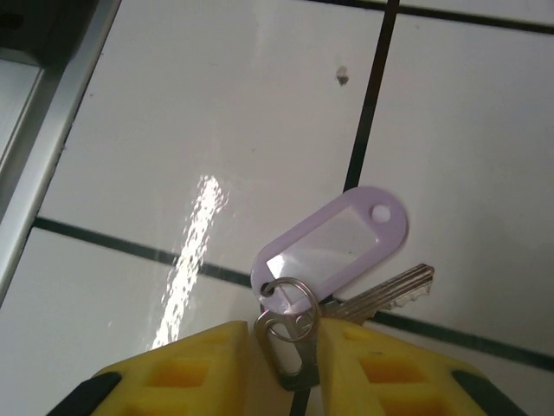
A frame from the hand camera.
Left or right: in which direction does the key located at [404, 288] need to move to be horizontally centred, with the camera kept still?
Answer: Left.
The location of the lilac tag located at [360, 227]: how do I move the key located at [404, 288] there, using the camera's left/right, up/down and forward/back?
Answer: Left by 1.1 centimetres, up by 1.7 centimetres and forward by 0.5 centimetres.
